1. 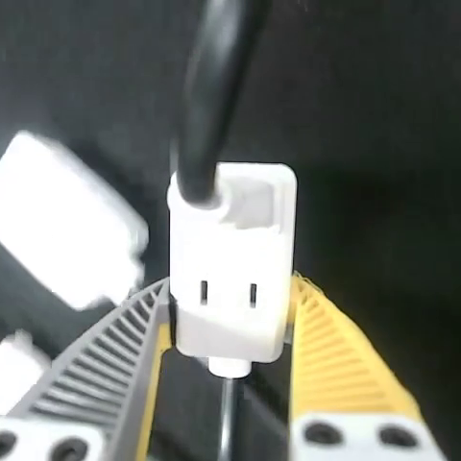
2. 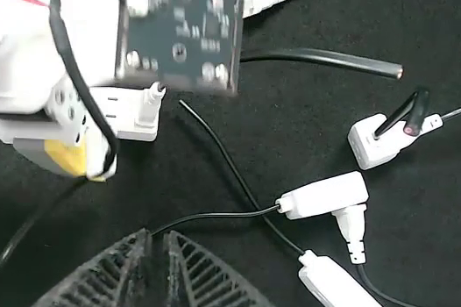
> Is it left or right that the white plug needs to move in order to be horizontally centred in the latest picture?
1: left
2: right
1: left
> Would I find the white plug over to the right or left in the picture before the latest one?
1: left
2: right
1: left
